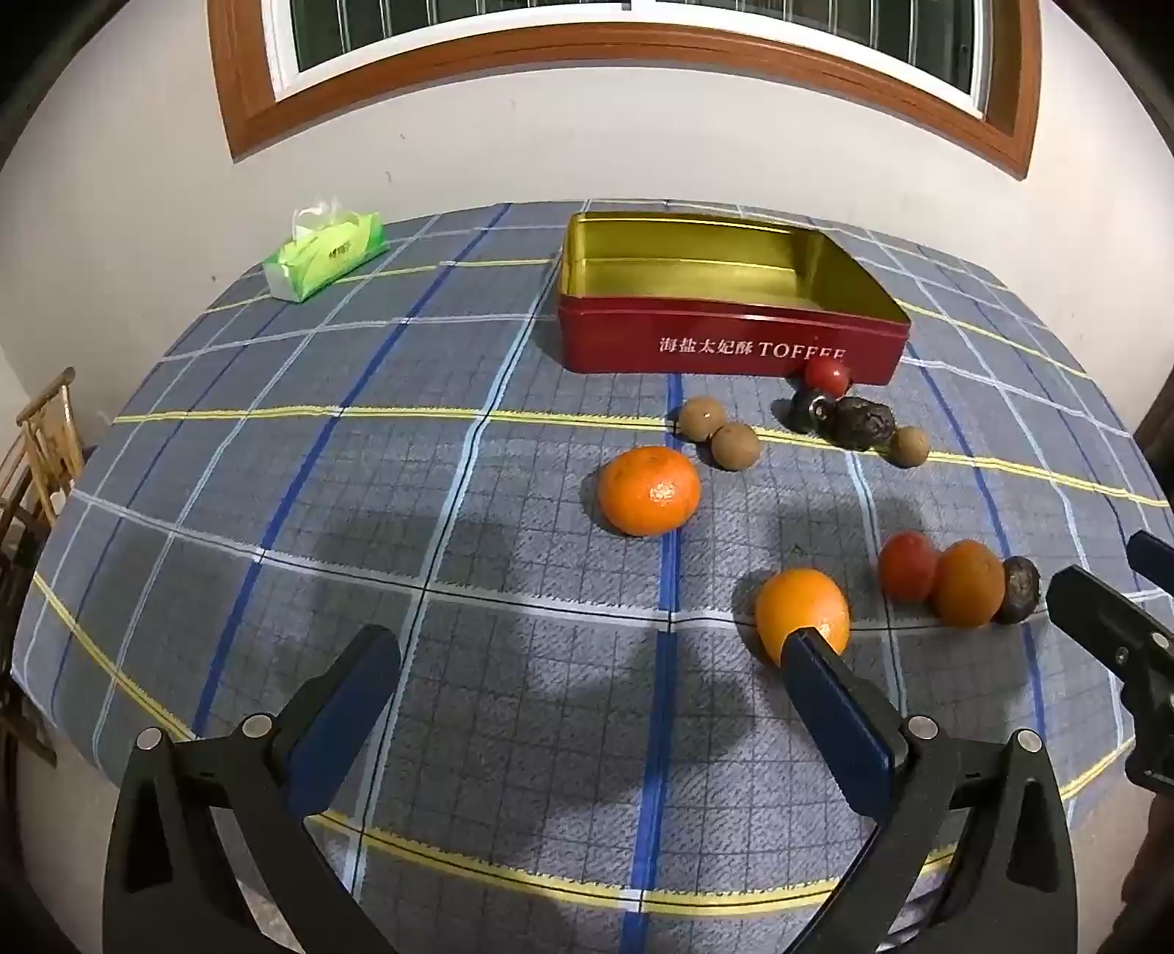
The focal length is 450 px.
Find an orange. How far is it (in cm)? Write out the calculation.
Pixel: (650, 488)
Edges: (597, 490), (700, 490)
Apparent size = 700 - 597 = 103 px
Actual size ~ 4.3 cm
Distance from the camera = focal length * actual size / apparent size = 450 * 4.3 / 103 = 18.8 cm
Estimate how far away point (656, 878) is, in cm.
11.1
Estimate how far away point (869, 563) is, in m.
0.184
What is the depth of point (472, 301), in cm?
34.0
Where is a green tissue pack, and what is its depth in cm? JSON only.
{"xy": [332, 240], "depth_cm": 37.8}
